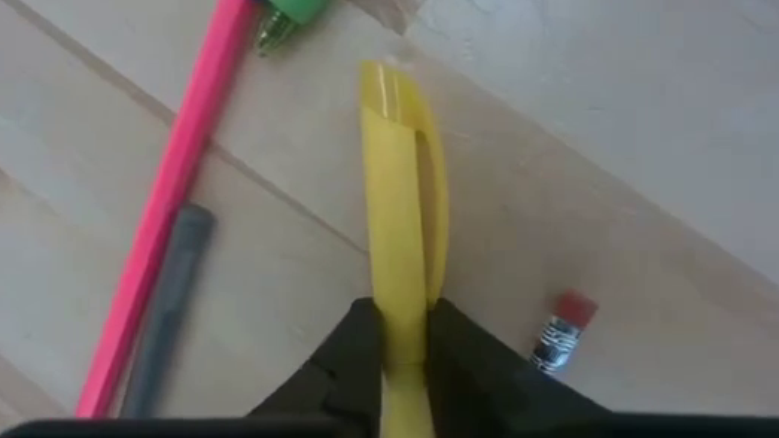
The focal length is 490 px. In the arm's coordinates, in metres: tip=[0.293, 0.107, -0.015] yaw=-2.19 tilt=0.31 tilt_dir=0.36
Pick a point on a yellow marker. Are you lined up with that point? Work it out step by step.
Yellow marker: at (407, 267)
Going straight down, the gripper lands at: (402, 312)
Offset right in the picture ≈ 0.002 m
Offset up in the picture ≈ 0.014 m
Picture right, in the arm's axes = (cos(yaw), sin(yaw)) = (cos(-2.19), sin(-2.19)) = (-0.580, -0.814)
Picture up, in the arm's axes = (-sin(yaw), cos(yaw)) = (0.814, -0.580)
Move = offset right × picture right + offset up × picture up = 0.002 × (-0.580, -0.814) + 0.014 × (0.814, -0.580) = (0.010, -0.010) m
Goal = tip + move = (0.293, 0.107) + (0.010, -0.010) = (0.303, 0.097) m
Distance to move = √(0.010² + (-0.010)²) = 0.014 m
Lined up (within 0.02 m)? 0.014 < 0.02, so yes
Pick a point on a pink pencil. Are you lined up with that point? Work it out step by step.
Pink pencil: at (236, 11)
Going straight down, the gripper lands at: (402, 312)
Offset right in the picture ≈ -0.037 m
Offset up in the picture ≈ 0.067 m
Picture right, in the arm's axes = (cos(yaw), sin(yaw)) = (cos(-2.19), sin(-2.19)) = (-0.580, -0.814)
Picture up, in the arm's axes = (-sin(yaw), cos(yaw)) = (0.814, -0.580)
Move = offset right × picture right + offset up × picture up = -0.037 × (-0.580, -0.814) + 0.067 × (0.814, -0.580) = (0.076, -0.009) m
Goal = tip + move = (0.293, 0.107) + (0.076, -0.009) = (0.369, 0.098) m
Distance to move = √(0.076² + (-0.009)²) = 0.077 m
Lined up (within 0.02 m)? 0.077 ≥ 0.02, so no
